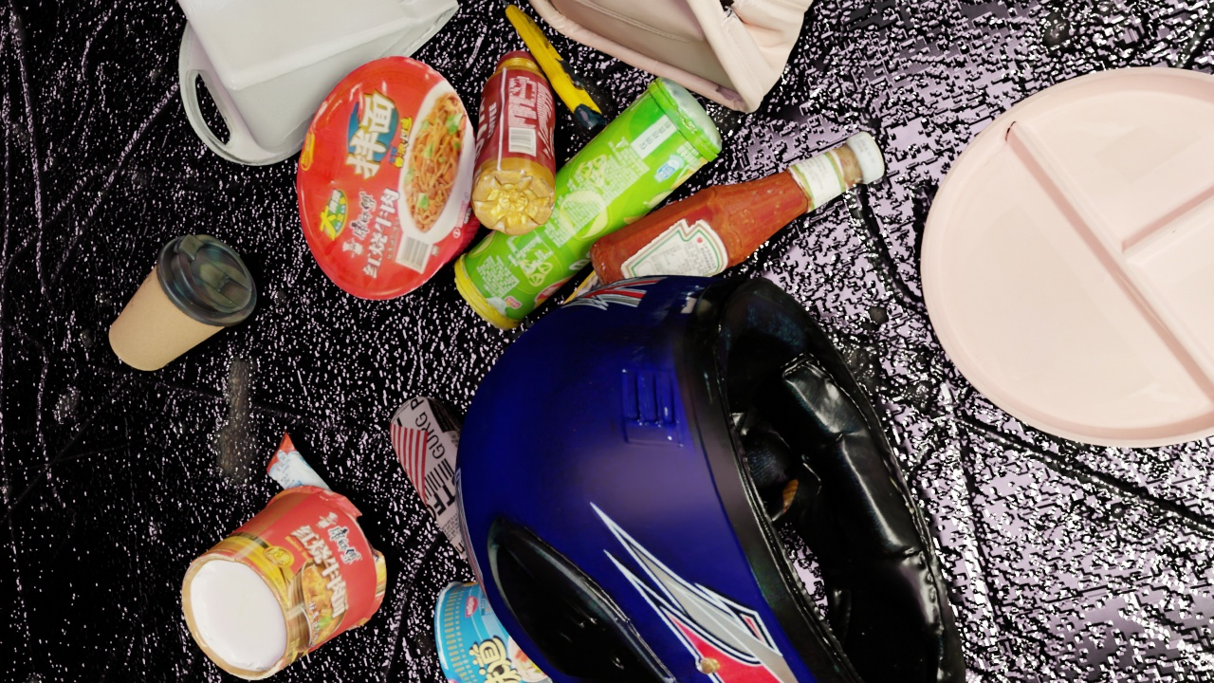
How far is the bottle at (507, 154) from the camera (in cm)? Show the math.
Edge pixels: (513, 52), (512, 236)
Physical size across the line of sight ≈ 13.5 cm
Size in the image = sqrt((513 - 512)^2 + (236 - 52)^2) = 184 px
Focal length ≈ 870 px
Depth = focal length * physical size / size in the image = 870 * 13.5 / 184 = 63.8 cm
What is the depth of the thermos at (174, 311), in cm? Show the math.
Edge pixels: (108, 341), (243, 262)
Physical size across the line of sight ≈ 14.5 cm
Size in the image = sqrt((243 - 108)^2 + (341 - 262)^2) = 156 px
Depth = focal length * physical size / size in the image = 870 * 14.5 / 156 = 80.9 cm
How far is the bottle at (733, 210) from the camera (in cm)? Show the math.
Edge pixels: (581, 288), (883, 156)
Physical size across the line of sight ≈ 22.8 cm
Size in the image = sqrt((883 - 581)^2 + (288 - 156)^2) = 330 px
Depth = focal length * physical size / size in the image = 870 * 22.8 / 330 = 60.1 cm
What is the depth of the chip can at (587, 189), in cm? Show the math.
Edge pixels: (474, 311), (701, 105)
Physical size across the line of sight ≈ 23.0 cm
Size in the image = sqrt((701 - 474)^2 + (311 - 105)^2) = 307 px
Depth = focal length * physical size / size in the image = 870 * 23.0 / 307 = 65.2 cm
